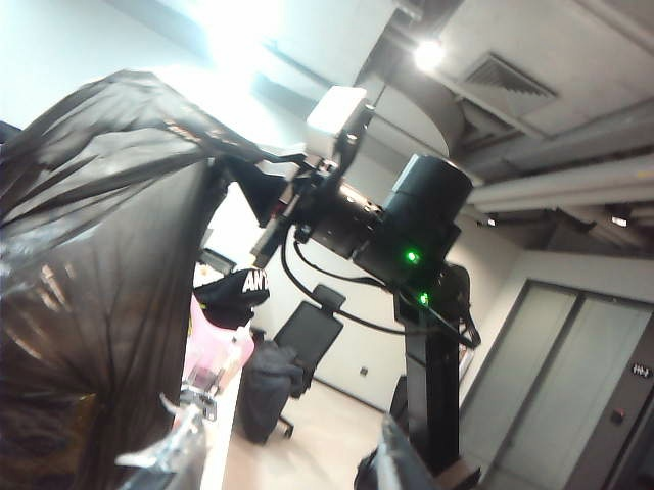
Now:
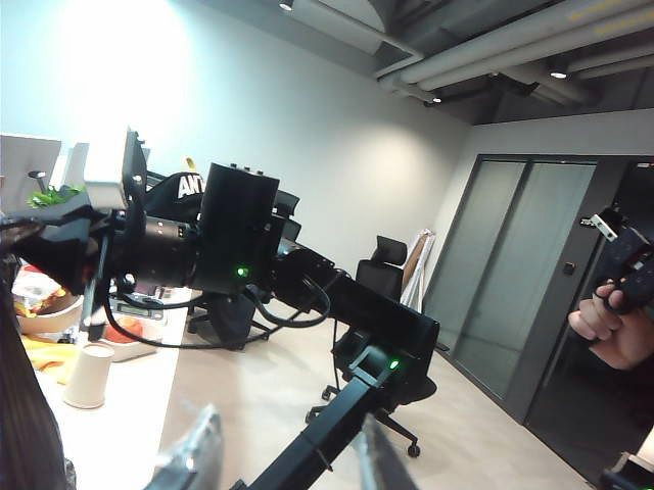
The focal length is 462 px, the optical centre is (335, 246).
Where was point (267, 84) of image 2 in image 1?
hidden
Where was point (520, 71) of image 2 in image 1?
[579, 211]
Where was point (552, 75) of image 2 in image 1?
[613, 219]
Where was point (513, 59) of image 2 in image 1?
[577, 200]
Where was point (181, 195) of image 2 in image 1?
[246, 287]
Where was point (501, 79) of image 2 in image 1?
[559, 214]
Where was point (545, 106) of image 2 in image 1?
[600, 245]
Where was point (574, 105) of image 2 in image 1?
[631, 249]
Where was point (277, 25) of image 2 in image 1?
hidden
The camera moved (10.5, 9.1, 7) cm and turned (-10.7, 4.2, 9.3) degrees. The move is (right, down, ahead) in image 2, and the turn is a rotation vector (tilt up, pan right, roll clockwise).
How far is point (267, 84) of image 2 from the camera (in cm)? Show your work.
Same point in image 1: hidden, so can't triangulate
Depth by eye: about 450.6 cm
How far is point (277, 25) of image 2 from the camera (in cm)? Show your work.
Same point in image 1: hidden, so can't triangulate
Depth by eye: about 451.9 cm
